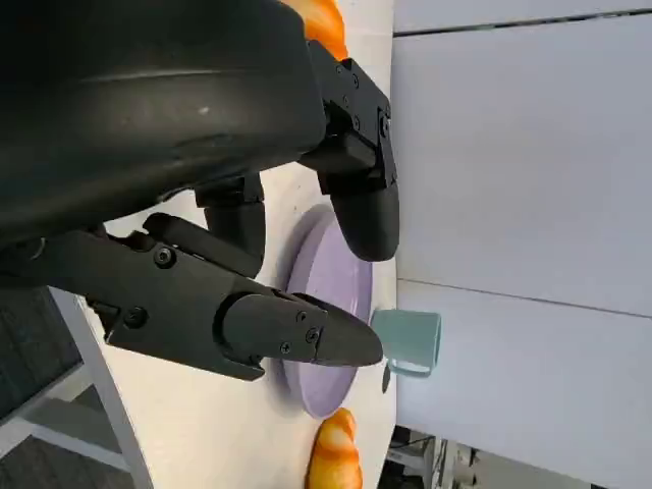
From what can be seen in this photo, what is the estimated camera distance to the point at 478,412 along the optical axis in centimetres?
80.3

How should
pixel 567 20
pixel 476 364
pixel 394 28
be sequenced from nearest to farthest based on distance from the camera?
pixel 567 20 < pixel 394 28 < pixel 476 364

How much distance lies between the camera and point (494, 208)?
0.613m

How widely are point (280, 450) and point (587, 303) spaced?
0.515 m

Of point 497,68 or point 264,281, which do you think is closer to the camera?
point 264,281

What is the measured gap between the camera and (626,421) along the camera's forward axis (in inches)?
26.15

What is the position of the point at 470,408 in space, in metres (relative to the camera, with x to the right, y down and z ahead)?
(0.281, 0.329, 0.808)

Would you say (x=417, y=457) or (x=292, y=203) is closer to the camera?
(x=292, y=203)

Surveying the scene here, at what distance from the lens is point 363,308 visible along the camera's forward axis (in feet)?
1.570

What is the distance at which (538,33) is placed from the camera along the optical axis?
0.497 meters

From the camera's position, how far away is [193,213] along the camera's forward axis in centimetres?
22.2

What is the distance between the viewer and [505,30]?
1.681 feet

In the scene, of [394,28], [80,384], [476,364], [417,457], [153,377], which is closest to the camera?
[153,377]

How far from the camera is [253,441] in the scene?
306 millimetres

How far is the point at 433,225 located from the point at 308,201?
359 millimetres

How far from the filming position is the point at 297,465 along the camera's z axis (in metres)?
0.394

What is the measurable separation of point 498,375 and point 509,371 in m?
0.024

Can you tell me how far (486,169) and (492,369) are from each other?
0.380 m

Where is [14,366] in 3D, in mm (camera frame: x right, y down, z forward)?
(-696, 265, 871)

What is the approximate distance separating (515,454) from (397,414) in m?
0.251

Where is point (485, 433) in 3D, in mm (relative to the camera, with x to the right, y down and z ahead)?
(316, 387, 818)

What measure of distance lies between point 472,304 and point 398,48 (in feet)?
1.431

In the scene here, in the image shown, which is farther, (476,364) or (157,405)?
(476,364)
